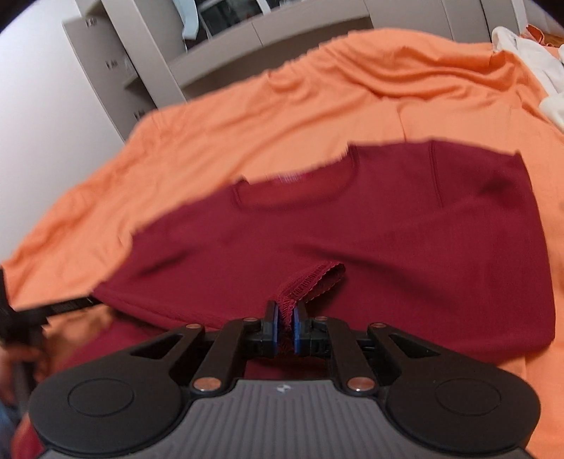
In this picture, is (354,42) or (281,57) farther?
(281,57)

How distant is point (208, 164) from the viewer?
0.524 meters

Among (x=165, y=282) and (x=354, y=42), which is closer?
(x=165, y=282)

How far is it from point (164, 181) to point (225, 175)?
264 mm

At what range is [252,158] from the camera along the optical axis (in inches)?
17.93

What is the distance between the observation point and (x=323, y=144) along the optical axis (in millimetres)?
385

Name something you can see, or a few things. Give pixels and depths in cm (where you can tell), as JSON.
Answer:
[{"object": "orange bedsheet", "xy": [282, 105], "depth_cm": 61.8}, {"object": "white wall", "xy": [42, 123]}, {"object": "dark red T-shirt", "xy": [370, 226], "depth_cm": 21.4}]

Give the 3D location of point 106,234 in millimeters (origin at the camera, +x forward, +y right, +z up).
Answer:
(498, -407, 25)

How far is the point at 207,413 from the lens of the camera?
4.5cm

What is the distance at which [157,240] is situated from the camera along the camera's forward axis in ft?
1.092

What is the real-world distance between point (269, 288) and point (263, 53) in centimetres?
172.7

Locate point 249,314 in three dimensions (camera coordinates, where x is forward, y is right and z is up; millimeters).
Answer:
(178, -25, -48)

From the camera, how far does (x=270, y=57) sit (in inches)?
54.36

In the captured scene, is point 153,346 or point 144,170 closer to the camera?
point 153,346

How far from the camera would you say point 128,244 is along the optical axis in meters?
0.393

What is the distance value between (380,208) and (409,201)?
0.028 m

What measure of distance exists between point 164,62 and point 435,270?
202.4 centimetres

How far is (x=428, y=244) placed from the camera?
0.168m
